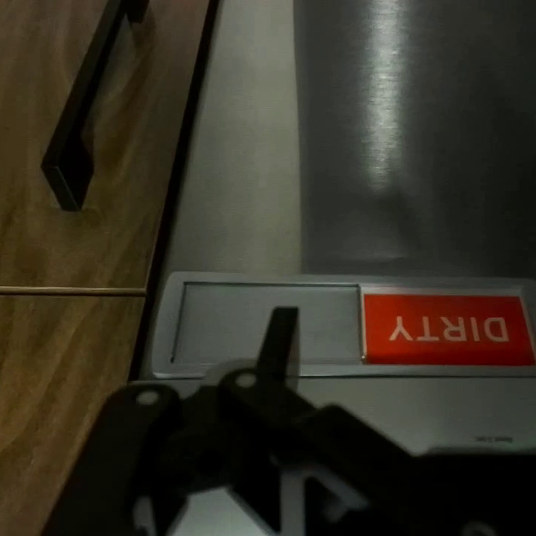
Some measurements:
Input: Longest side of the label at pixel x=425, y=330 — how long? [millimetres]
Output: 76 millimeters.
Input: What's the distance between the black bar handle at pixel x=68, y=161 and the label at pixel x=425, y=330? [millimetres]
Output: 204 millimeters.
Input: The black bar handle at pixel x=68, y=161 or the label at pixel x=425, y=330: which one is farther away from the camera?
Output: The black bar handle.
